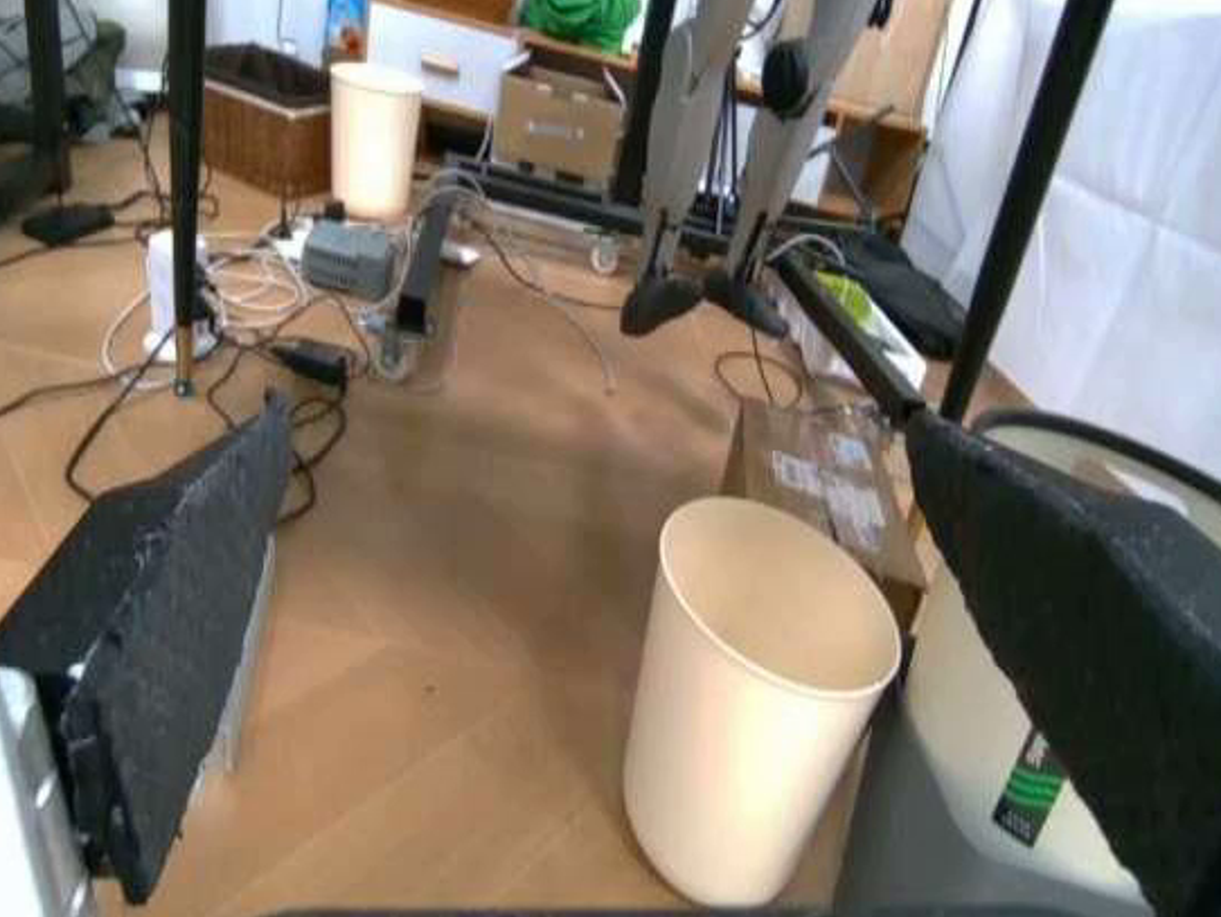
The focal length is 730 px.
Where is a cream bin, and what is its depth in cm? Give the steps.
Location: (755, 697)
Edge pixels: (636, 687), (866, 724)
Size in the image = sqrt((866 - 636)**2 + (724 - 687)**2) = 233 px
Actual size ~ 20.4 cm
Distance = focal length * actual size / size in the image = 730 * 20.4 / 233 = 63.9 cm
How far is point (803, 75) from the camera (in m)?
1.22
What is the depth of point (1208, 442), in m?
1.36
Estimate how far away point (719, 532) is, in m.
0.78
